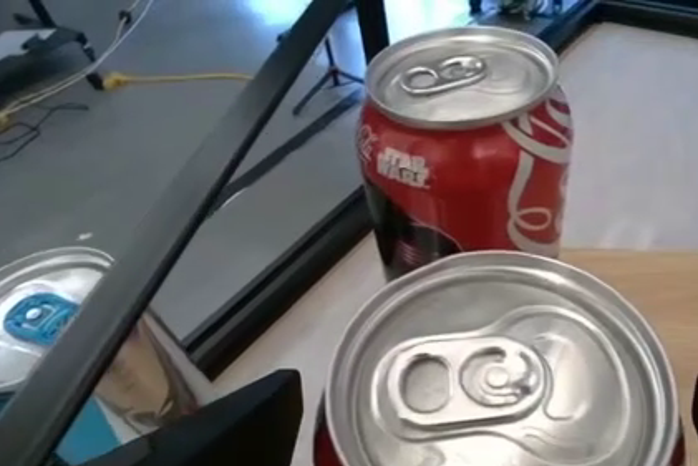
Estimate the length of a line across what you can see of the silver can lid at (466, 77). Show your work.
True size ≈ 5.3 cm
Edge pixels: (367, 77), (556, 77)
Size in the image = 556 - 367 = 189 px
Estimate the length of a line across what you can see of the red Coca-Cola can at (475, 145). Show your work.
True size ≈ 6.0 cm
Edge pixels: (360, 161), (570, 133)
Size in the image = sqrt((570 - 360)^2 + (161 - 133)^2) = 212 px
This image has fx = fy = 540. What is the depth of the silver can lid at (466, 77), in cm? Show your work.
Distance = focal length * true size / size in the image = 540 * 5.3 / 189 = 15.1 cm
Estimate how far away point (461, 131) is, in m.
0.137
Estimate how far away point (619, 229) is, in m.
0.340
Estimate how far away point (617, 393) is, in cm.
8.3
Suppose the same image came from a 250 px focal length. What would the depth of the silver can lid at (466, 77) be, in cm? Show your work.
Distance = focal length * true size / size in the image = 250 * 5.3 / 189 = 7.0 cm
